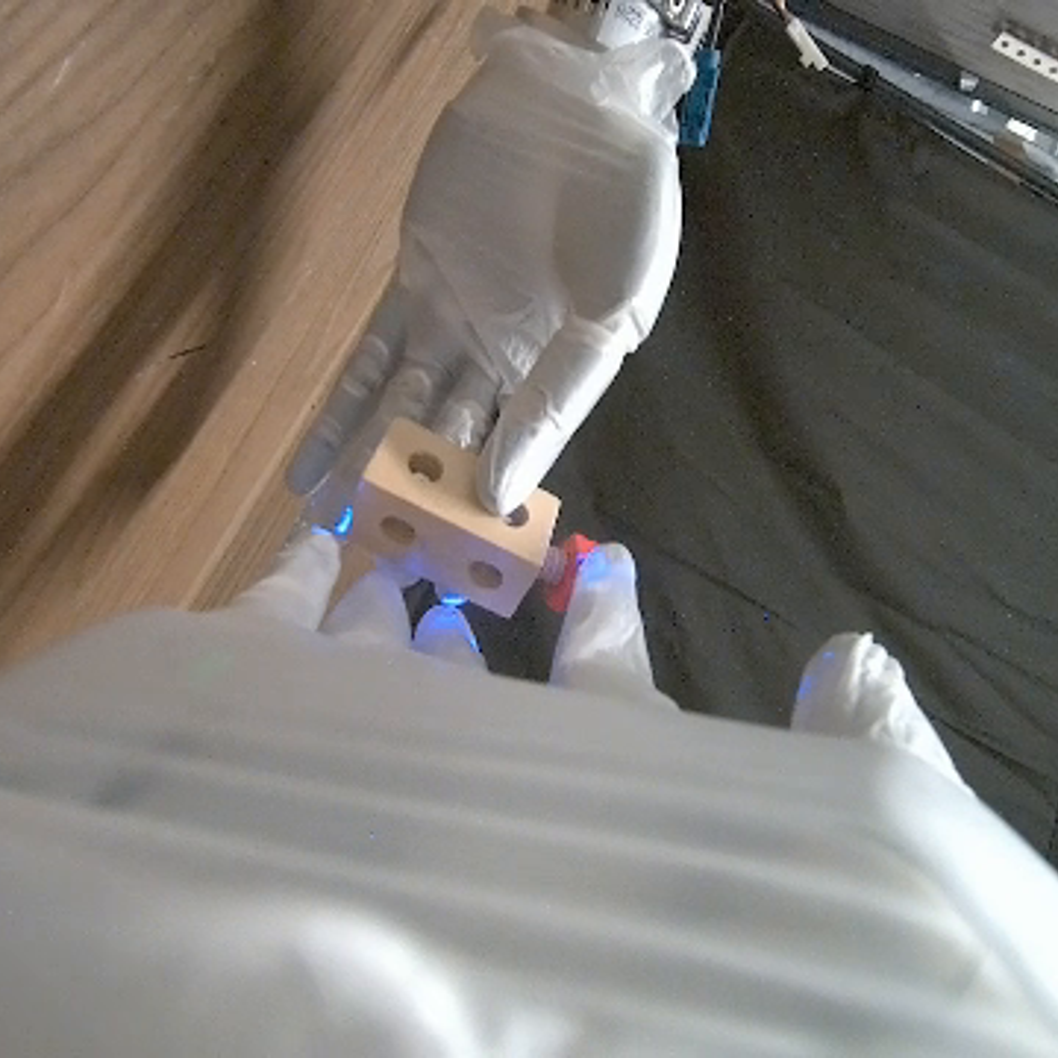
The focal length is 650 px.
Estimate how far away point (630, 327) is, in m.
0.230
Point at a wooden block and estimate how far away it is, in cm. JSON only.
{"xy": [430, 527], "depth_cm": 21.6}
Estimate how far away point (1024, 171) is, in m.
0.956
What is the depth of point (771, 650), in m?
0.751
